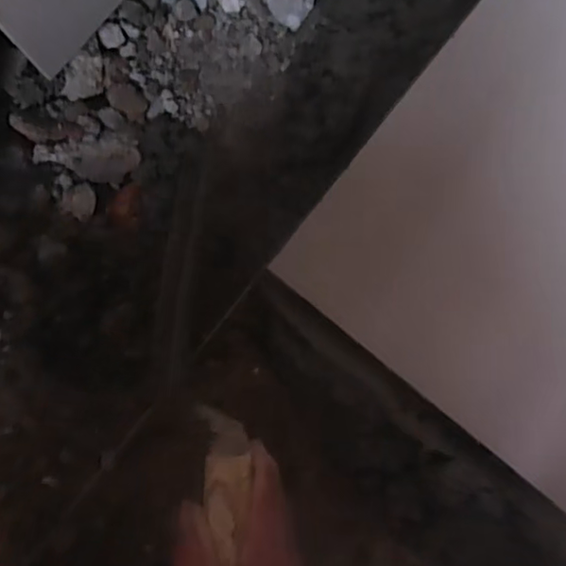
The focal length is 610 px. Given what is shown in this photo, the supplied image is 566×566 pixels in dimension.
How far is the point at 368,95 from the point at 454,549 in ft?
1.147

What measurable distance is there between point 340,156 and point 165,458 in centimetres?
25.6

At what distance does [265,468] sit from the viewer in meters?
0.375

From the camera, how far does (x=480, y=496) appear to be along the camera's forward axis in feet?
1.549

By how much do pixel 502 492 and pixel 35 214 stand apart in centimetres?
39.8

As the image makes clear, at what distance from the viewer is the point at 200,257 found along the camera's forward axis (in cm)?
44.0

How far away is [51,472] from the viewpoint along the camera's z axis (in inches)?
17.74

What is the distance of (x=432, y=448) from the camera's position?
18.39 inches

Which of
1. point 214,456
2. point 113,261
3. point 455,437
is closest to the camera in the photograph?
point 214,456

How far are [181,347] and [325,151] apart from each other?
0.572 feet

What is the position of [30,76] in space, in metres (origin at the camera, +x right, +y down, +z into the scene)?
(-0.163, -0.134, 0.390)

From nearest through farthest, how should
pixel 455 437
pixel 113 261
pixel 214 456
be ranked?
pixel 214 456 < pixel 113 261 < pixel 455 437

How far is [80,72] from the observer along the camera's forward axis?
0.397m

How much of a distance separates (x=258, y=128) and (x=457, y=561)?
36.3 centimetres

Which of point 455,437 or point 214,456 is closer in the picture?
point 214,456

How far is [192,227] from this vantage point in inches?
17.12

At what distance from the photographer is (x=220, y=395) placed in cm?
46.6

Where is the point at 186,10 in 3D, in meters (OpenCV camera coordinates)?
(-0.068, -0.192, 0.422)

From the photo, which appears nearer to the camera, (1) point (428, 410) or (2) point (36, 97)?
(2) point (36, 97)

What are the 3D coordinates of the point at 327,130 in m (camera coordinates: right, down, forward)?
(0.032, -0.110, 0.437)

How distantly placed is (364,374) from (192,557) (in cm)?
16.5

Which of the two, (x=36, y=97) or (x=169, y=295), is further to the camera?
(x=169, y=295)

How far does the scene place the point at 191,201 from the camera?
0.433 m
